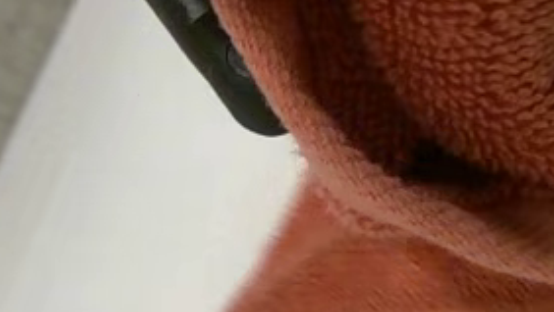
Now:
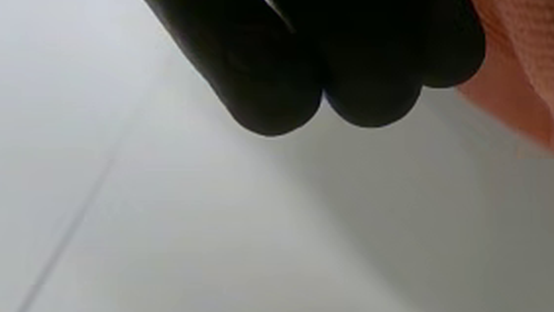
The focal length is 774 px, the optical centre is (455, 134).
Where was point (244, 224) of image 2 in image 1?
out of view
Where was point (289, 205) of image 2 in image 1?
out of view
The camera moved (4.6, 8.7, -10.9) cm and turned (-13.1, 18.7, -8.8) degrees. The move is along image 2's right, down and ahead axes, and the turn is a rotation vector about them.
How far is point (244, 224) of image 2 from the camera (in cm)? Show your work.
Match in image 1: out of view, so can't triangulate
Estimated depth ≈ 21.5 cm
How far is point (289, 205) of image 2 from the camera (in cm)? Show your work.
Match in image 1: out of view, so can't triangulate
Estimated depth ≈ 21.0 cm
